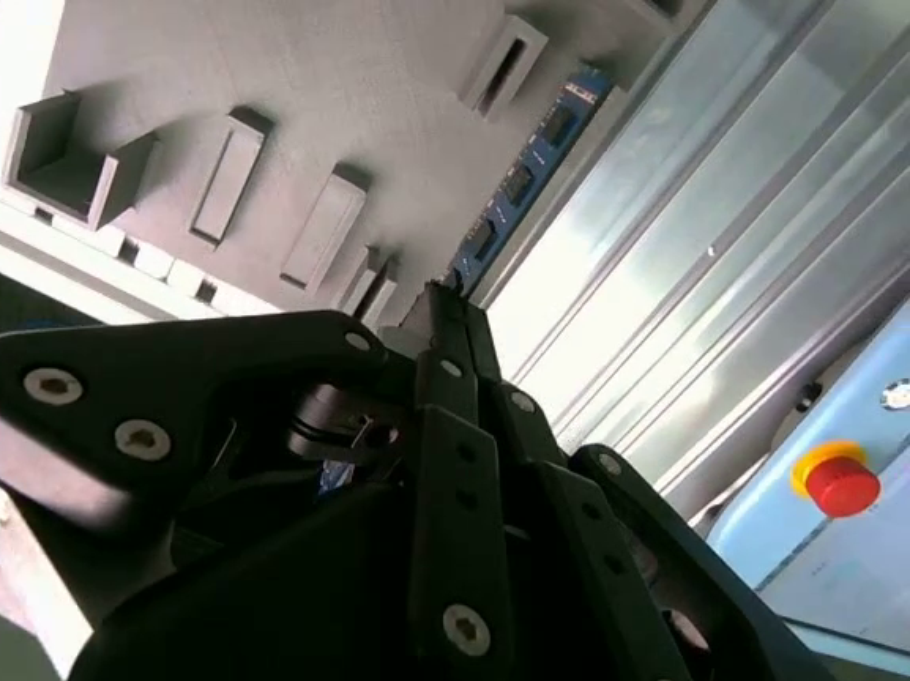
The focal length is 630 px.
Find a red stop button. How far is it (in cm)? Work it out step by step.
Location: (841, 484)
Edge pixels: (820, 464), (865, 509)
Span in pixels = √((865 - 820)² + (509 - 464)²) = 64 px
Actual span ≈ 3.0 cm
Distance = focal length · actual span / span in pixels = 630 · 3.0 / 64 = 29.5 cm
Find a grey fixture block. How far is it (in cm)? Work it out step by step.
Location: (249, 126)
Edge pixels: (200, 237), (253, 112)
Span in pixels = √((253 - 200)² + (237 - 112)²) = 136 px
Actual span ≈ 5.8 cm
Distance = focal length · actual span / span in pixels = 630 · 5.8 / 136 = 26.9 cm
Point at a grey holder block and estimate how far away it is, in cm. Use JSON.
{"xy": [84, 185], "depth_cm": 25.7}
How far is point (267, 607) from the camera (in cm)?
6.5
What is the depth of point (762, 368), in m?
0.325
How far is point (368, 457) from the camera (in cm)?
11.4
